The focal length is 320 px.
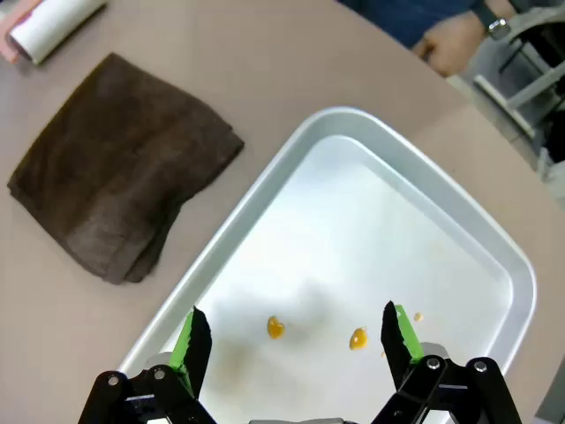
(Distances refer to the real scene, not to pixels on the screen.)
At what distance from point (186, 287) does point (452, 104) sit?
317 millimetres

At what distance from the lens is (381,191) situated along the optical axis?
0.888ft

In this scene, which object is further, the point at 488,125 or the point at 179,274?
the point at 488,125

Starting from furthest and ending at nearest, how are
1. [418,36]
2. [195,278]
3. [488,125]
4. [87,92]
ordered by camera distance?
[418,36]
[488,125]
[87,92]
[195,278]

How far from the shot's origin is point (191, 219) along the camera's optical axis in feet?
0.810

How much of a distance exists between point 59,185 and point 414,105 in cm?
33.9

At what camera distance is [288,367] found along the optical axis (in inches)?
9.28

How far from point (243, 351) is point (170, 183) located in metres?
0.140

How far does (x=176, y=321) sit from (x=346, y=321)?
133 millimetres

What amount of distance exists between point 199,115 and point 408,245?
208 mm

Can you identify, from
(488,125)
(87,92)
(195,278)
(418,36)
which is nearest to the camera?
(195,278)

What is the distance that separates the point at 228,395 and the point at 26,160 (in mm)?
269

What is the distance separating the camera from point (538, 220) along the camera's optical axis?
29.7 cm

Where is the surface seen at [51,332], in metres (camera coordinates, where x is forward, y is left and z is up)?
(0.213, 0.197, -0.098)

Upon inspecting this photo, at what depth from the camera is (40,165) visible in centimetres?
22.6

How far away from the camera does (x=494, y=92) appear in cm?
119.7

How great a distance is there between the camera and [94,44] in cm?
26.1

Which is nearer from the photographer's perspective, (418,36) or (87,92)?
(87,92)

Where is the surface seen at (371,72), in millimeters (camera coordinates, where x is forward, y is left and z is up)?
(294, -89, 145)

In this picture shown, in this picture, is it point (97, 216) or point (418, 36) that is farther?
point (418, 36)

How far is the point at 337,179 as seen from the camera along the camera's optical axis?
0.267 m

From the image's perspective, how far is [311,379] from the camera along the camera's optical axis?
9.29 inches

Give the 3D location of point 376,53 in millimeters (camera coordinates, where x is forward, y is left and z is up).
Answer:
(300, -99, 173)
